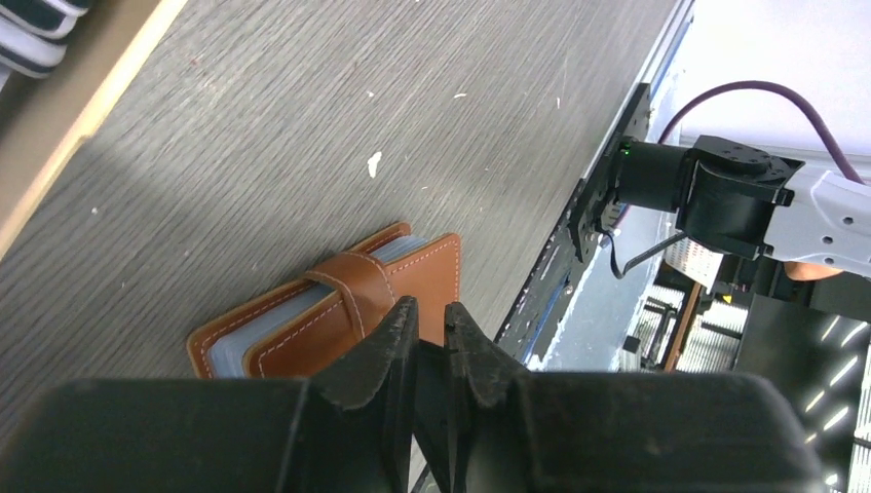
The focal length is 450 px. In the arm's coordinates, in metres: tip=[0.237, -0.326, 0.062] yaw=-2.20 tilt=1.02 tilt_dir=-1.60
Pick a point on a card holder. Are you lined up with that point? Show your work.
Card holder: pixel (282, 336)
Spot straight below the gripper: (381, 285)
Gap right in the image: about -0.042 m
Gap up in the image: about -0.001 m
Image right, in the arm's axes = (cos(yaw), sin(yaw)) = (cos(-2.20), sin(-2.20)) = (-0.589, -0.808)
Image up, in the arm's axes = (-sin(yaw), cos(yaw)) = (0.808, -0.589)
Move = gap right * image right + gap up * image up = -0.042 * (-0.589, -0.808) + (-0.001) * (0.808, -0.589) = (0.024, 0.035) m
Target = tip + move = (0.237, -0.326) + (0.024, 0.035) = (0.261, -0.291) m
Length of the move = sqrt(0.024^2 + 0.035^2) = 0.042 m
Lined up (within 0.02 m)? 0.042 >= 0.02, so no
